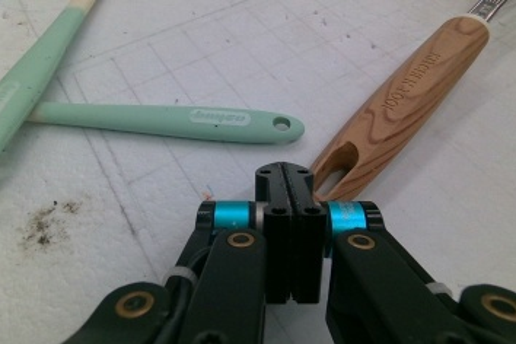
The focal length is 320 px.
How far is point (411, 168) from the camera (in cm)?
12.4
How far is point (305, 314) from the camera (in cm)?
9.6
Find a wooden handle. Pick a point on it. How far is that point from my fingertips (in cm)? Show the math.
Where the fingertips would meet: pixel (277, 195), depth ≈ 11.4 cm
Wooden handle: pixel (376, 134), depth ≈ 11.4 cm
Ahead = object depth − fingertip depth = 11.4 − 11.4 = 0.0 cm
Right of the fingertips ≈ 3.6 cm
Down from the fingertips ≈ -2.2 cm
Total distance = √(ahead² + right² + down²) = √(0.0² + 3.6² + (-2.2)²) = 4.2 cm
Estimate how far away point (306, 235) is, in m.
0.074
